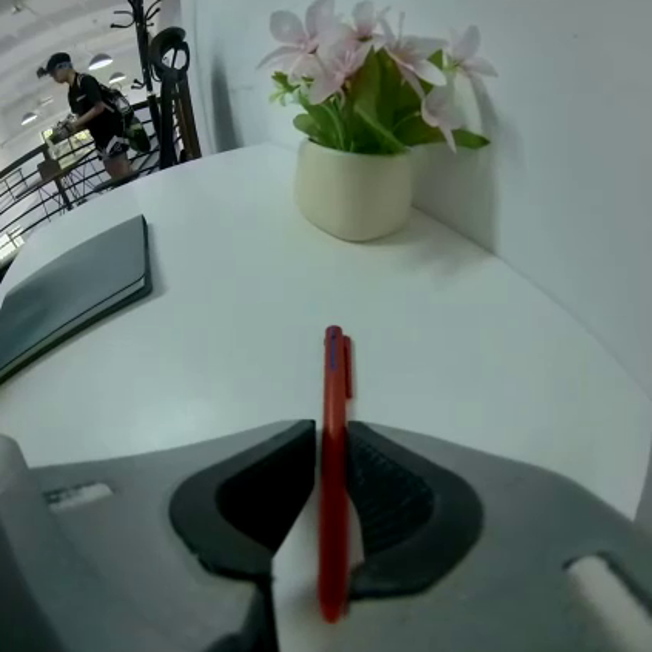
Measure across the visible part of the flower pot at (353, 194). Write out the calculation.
True size: about 7.6 cm
Edges: (346, 240), (358, 154)
Size in pixels = sqrt((358 - 346)^2 + (240 - 154)^2) = 87 px
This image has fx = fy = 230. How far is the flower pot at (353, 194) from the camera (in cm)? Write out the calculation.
Distance = focal length * true size / size in pixels = 230 * 7.6 / 87 = 20.1 cm
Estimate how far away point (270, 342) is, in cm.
14.4
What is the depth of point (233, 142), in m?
0.78
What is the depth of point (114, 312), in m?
0.15
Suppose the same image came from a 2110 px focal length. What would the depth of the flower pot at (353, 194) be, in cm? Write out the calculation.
Distance = focal length * true size / size in pixels = 2110 * 7.6 / 87 = 184.3 cm
